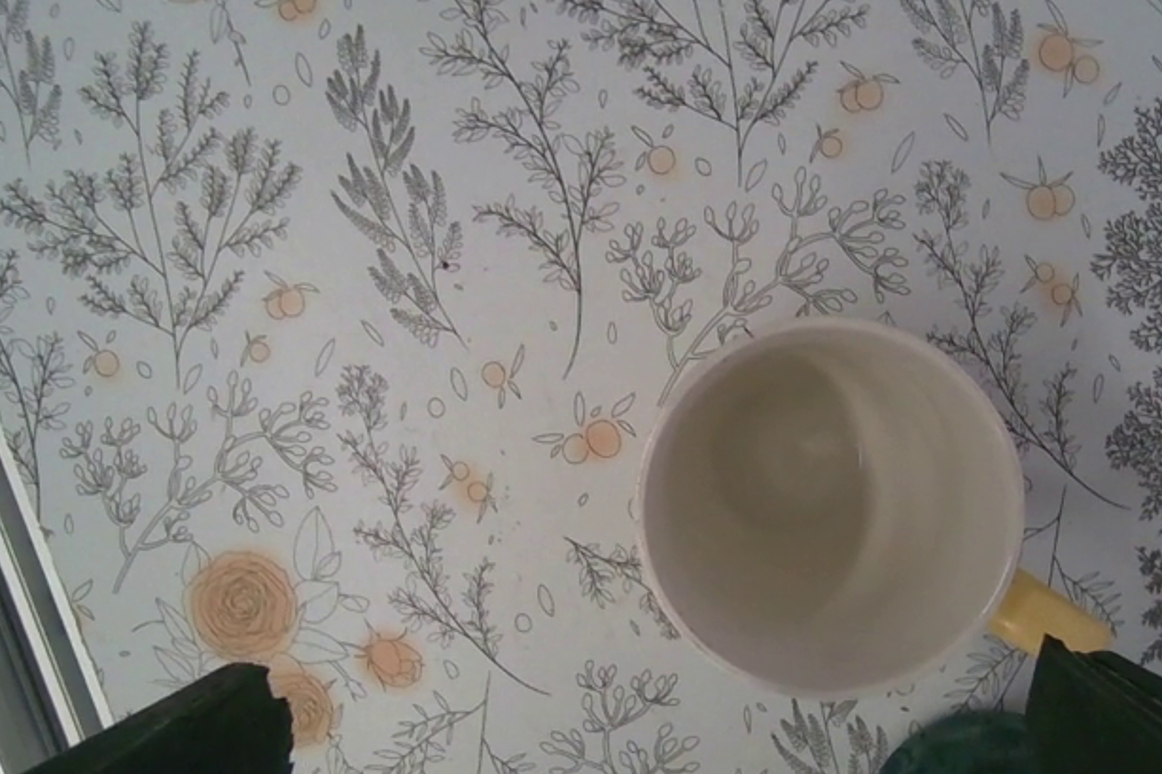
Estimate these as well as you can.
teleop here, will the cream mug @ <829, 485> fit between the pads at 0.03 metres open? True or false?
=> False.
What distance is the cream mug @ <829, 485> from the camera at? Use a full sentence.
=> The range from the camera to the cream mug @ <829, 485> is 268 millimetres.
